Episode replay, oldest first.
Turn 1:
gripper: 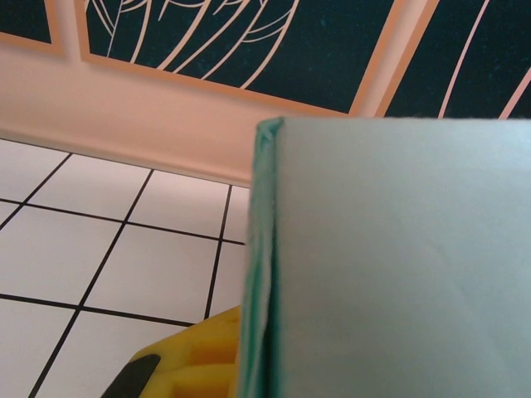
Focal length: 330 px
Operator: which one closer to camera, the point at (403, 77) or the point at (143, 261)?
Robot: The point at (143, 261) is the nearer one.
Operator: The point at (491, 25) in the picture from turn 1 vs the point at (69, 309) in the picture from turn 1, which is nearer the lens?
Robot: Pretty sure it's the point at (69, 309) in the picture from turn 1.
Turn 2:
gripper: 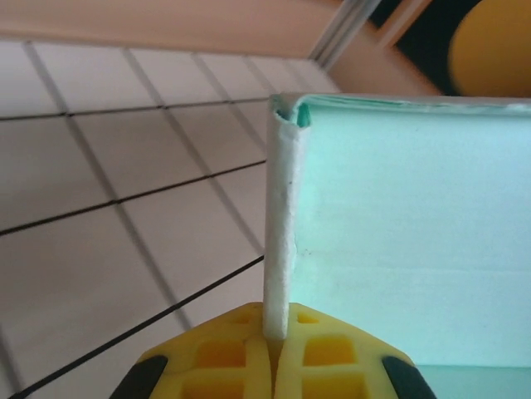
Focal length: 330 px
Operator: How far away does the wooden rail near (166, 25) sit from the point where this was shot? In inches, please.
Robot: It's 17.0in away.
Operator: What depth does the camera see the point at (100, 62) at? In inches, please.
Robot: The depth is 14.0in.
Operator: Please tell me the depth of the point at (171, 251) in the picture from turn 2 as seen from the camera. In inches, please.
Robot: Around 10.7in.
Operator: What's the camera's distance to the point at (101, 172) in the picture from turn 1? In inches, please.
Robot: 15.3in from the camera.
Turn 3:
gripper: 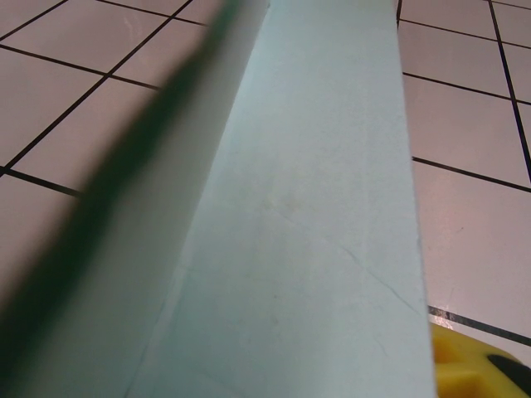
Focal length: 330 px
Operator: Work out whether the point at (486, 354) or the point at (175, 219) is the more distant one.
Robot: The point at (175, 219) is farther.
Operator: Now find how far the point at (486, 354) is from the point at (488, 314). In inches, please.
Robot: approx 4.5in
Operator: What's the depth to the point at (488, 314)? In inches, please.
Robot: Its depth is about 6.1in.
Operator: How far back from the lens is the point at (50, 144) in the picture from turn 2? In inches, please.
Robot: Somewhere near 10.6in.
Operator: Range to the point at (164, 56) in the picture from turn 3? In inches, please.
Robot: The camera is 10.2in from the point at (164, 56) in the picture from turn 3.
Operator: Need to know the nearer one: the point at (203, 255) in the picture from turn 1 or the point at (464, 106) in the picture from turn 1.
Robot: The point at (203, 255) in the picture from turn 1 is the nearer one.
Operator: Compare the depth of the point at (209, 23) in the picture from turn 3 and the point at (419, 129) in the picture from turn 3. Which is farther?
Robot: It's the point at (209, 23) in the picture from turn 3.
